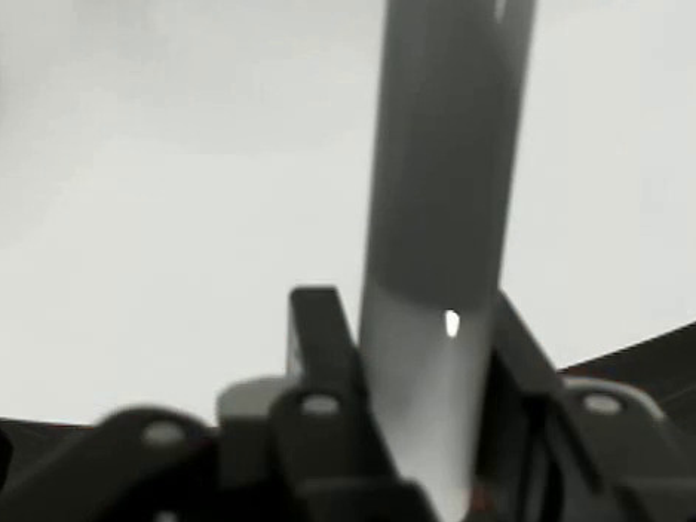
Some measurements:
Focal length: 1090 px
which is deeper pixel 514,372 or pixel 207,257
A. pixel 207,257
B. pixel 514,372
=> A
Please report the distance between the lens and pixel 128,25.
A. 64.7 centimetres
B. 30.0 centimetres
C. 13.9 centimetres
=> B
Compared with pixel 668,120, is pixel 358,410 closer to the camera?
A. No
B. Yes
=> B
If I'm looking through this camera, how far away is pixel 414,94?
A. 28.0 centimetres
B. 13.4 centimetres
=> B
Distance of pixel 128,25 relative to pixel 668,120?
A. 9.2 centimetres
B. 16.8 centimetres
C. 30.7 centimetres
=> B
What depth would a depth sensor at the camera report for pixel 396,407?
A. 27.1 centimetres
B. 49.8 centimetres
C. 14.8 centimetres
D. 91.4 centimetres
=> C
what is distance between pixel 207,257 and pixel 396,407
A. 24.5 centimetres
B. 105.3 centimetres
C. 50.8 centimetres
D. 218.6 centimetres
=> A
